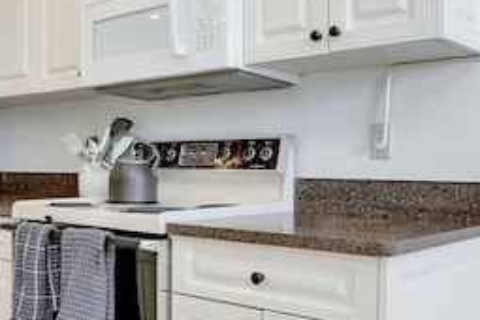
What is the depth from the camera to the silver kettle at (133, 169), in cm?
228.7
